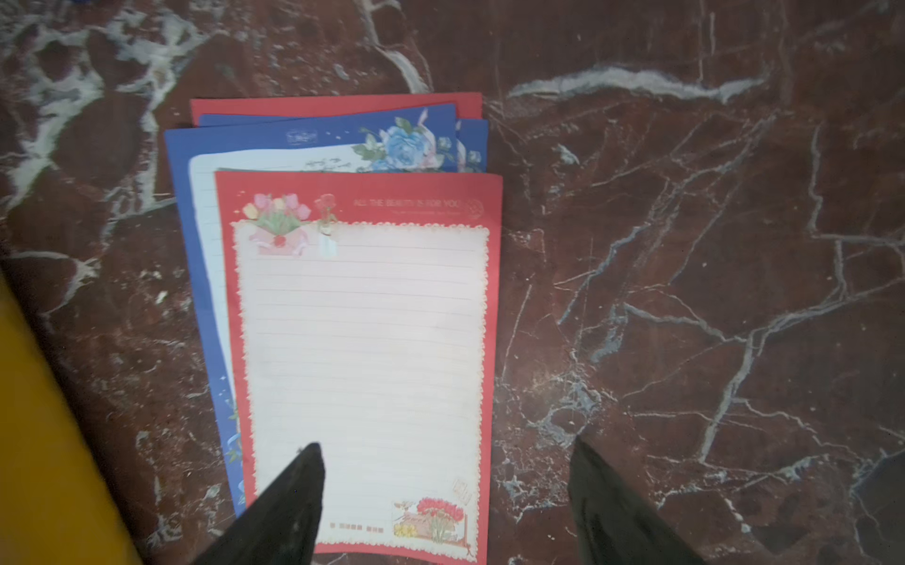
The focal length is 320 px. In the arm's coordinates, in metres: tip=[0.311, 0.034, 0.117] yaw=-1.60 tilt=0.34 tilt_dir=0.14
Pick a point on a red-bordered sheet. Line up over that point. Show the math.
Red-bordered sheet: pixel (363, 260)
Spot straight below the gripper: (456, 348)
Error right in the picture: about -0.057 m
Error up in the picture: about 0.048 m
Picture right, in the arm's axes = (cos(yaw), sin(yaw)) = (cos(-1.60), sin(-1.60)) = (-0.029, -1.000)
Picture up, in the arm's axes = (-sin(yaw), cos(yaw)) = (1.000, -0.029)
Move = error right * picture right + error up * picture up = -0.057 * (-0.029, -1.000) + 0.048 * (1.000, -0.029) = (0.050, 0.056) m
Target = tip + move = (0.311, 0.034) + (0.050, 0.056) = (0.361, 0.090) m
Distance to move = sqrt(0.050^2 + 0.056^2) = 0.075 m
Lined up before moving (within 0.02 m)? 0.075 >= 0.02, so no
